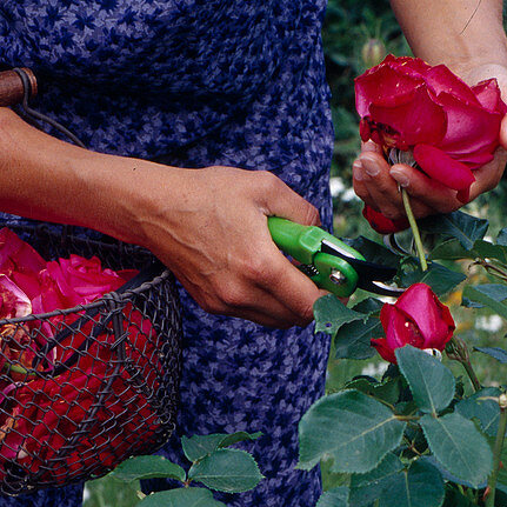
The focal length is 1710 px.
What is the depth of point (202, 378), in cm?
133.6
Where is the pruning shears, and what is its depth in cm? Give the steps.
Location: (329, 260)
Edges: (268, 226), (398, 295)
Size in pixels = sqrt((398 - 268)^2 + (295 - 226)^2) = 147 px
Real size ≈ 9.3 cm
Depth = focal length * real size / size in pixels = 1710 * 9.3 / 147 = 108.2 cm
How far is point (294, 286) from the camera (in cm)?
109.2
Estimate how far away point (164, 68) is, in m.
1.164
